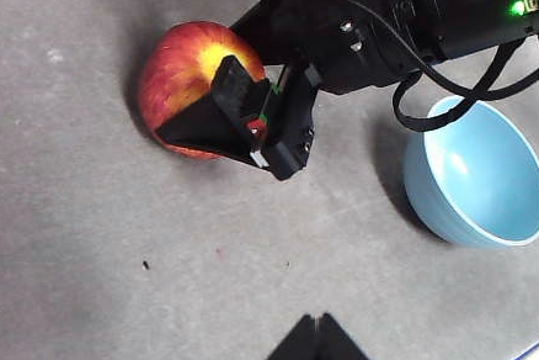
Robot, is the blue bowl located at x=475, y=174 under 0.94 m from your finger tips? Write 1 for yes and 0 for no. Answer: 1
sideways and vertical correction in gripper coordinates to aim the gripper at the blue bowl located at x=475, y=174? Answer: 0.133 m to the right; 0.079 m down
